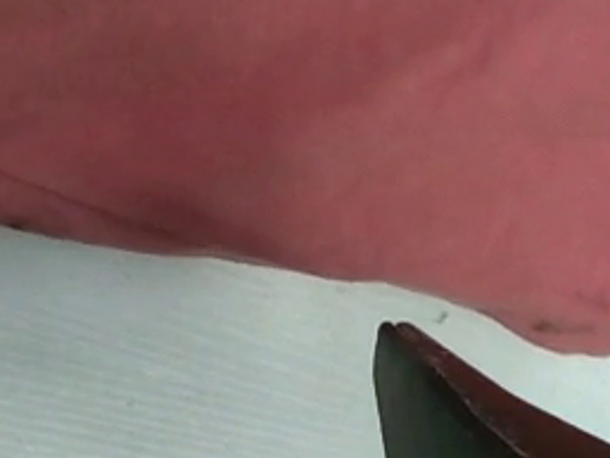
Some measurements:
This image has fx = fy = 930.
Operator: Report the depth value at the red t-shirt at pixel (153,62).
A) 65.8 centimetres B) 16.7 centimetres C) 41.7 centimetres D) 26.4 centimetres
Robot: B)
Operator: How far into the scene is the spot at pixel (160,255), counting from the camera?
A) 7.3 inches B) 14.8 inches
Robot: A)
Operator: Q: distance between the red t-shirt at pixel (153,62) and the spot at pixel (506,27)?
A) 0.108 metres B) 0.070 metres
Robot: B)
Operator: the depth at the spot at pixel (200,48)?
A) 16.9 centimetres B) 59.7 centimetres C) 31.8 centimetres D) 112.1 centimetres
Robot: A)
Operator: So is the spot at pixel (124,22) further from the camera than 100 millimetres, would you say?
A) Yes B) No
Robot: A)
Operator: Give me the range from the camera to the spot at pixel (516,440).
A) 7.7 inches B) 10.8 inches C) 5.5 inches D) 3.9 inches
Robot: D)
